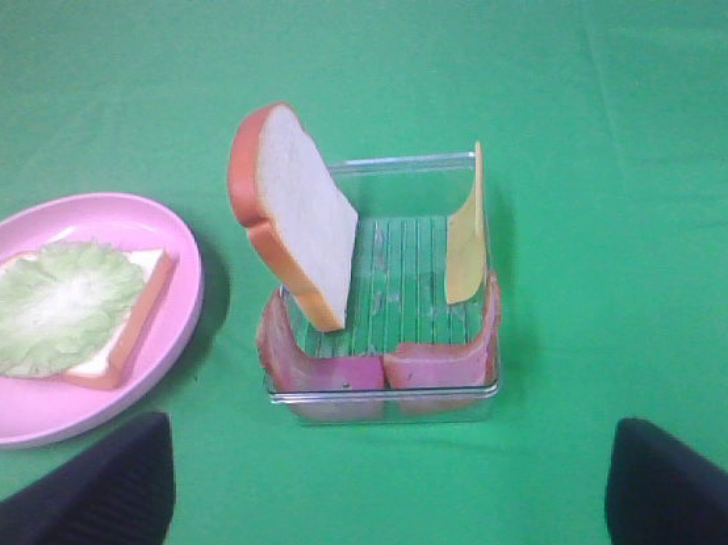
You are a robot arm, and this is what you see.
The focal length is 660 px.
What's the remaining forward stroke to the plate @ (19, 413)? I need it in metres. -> roughly 0.274 metres
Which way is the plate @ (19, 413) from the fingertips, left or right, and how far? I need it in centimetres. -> left by 23.6 centimetres
